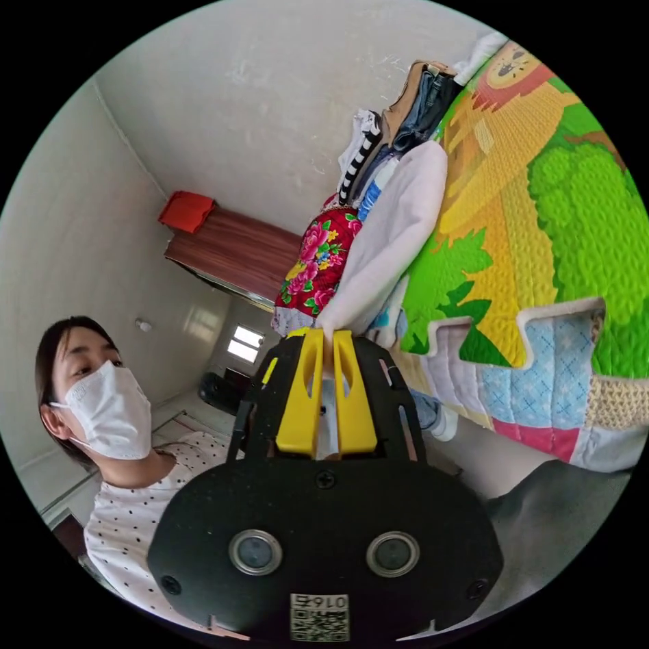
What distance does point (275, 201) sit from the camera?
1.583 m

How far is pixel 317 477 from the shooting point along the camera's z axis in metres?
0.044

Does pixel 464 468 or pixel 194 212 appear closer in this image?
pixel 464 468

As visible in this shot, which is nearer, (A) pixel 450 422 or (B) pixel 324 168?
(A) pixel 450 422

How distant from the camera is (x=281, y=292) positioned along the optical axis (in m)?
1.391

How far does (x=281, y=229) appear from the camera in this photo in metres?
1.970

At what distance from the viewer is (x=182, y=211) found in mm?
1643

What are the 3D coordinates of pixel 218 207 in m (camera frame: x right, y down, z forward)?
(-1.246, -1.394, 1.848)

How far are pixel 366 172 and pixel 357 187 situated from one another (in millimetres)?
104

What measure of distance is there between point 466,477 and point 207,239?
280.8cm

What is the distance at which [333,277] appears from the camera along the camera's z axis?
1.033 meters

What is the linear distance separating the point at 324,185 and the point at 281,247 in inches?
33.66

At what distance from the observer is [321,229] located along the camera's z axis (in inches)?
47.66

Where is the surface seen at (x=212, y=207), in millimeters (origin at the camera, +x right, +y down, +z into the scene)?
(-1259, -1333, 1741)

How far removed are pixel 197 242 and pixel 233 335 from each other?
11.675 feet

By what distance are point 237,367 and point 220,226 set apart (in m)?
4.216

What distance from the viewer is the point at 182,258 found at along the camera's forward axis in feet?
5.843

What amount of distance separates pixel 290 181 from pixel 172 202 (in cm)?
161.5

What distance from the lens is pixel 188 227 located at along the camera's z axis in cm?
167.0

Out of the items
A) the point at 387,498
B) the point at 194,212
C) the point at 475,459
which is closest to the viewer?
the point at 387,498

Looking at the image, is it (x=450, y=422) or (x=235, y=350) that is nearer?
(x=450, y=422)

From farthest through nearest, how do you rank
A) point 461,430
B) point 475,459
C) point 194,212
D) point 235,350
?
point 235,350 → point 194,212 → point 461,430 → point 475,459

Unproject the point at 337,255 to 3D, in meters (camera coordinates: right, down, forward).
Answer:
(0.075, -0.391, 1.058)
